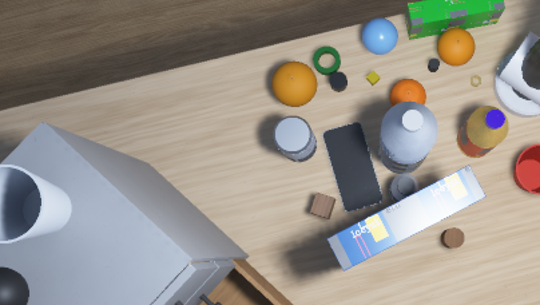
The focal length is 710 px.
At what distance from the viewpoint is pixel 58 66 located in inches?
90.00

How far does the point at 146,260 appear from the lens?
2.970 ft

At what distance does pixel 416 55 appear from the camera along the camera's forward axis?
4.334 feet

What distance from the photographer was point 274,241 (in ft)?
4.297

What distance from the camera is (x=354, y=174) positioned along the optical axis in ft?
4.259

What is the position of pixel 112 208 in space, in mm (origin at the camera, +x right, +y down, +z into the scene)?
(-192, 70, 920)

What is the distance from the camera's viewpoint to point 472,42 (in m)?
1.256

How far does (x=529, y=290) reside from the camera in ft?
4.044

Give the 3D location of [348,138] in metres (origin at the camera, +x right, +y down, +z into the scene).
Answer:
(0.145, -0.026, 1.309)

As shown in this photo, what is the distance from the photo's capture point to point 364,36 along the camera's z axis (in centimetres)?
128.9

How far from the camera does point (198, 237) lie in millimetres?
1068

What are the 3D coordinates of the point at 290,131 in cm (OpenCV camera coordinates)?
(3.6, -3.5, 120.9)
